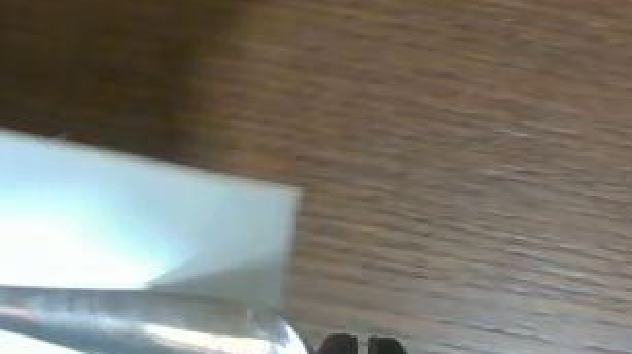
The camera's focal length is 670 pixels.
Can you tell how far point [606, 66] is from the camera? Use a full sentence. The estimated depth of point [606, 66] from the camera is 0.143 metres.
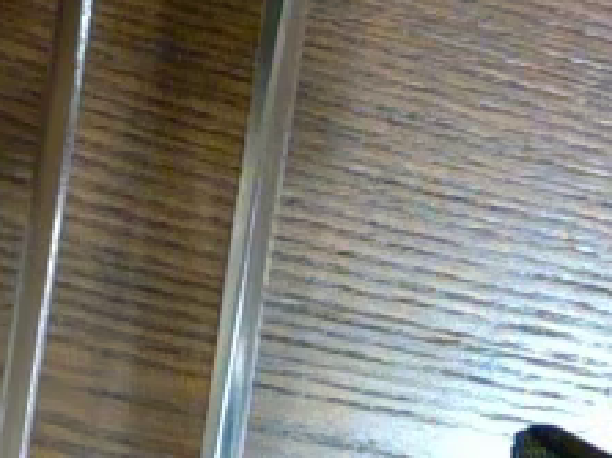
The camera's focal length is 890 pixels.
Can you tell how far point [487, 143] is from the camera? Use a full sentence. The estimated depth of point [487, 143] from the camera is 0.124 metres.
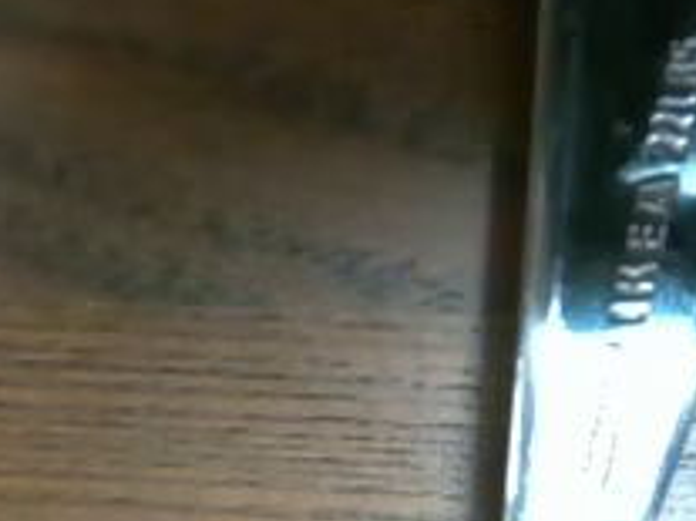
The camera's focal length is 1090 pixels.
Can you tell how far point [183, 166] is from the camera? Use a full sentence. The estimated depth of point [183, 166] from the camera is 0.064 metres.
